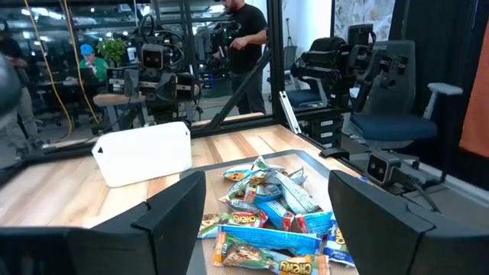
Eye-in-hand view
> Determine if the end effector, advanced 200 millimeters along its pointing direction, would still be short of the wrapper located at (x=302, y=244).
no
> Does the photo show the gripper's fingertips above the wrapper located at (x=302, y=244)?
yes
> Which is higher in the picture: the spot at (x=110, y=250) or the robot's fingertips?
the robot's fingertips
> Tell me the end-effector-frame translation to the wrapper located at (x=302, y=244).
5.9 centimeters right / 17.0 centimeters down / 14.6 centimeters forward
